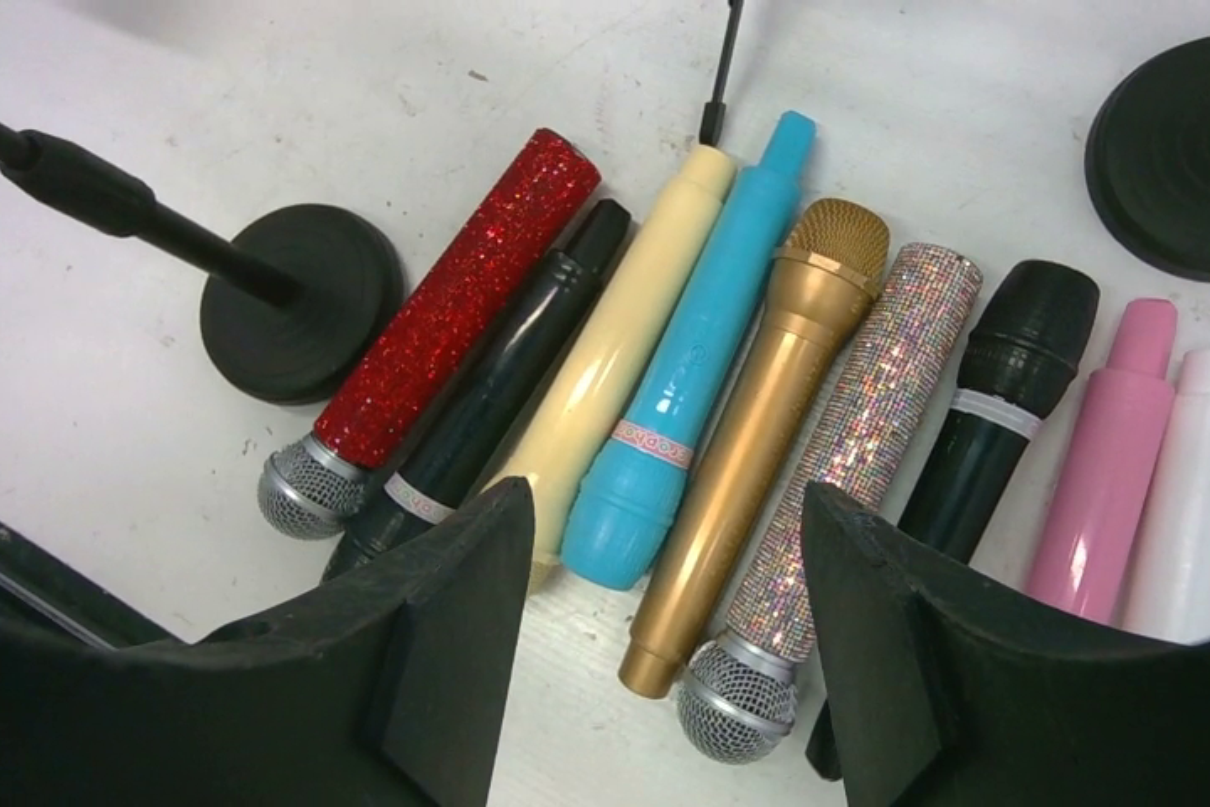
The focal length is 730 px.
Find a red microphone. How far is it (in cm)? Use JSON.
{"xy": [315, 471], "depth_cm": 33.8}
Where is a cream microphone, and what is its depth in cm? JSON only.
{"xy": [587, 395], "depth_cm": 33.2}
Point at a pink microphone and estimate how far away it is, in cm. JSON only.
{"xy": [1083, 555], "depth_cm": 29.2}
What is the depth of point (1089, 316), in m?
0.296
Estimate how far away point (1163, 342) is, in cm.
30.2
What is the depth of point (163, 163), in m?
0.429
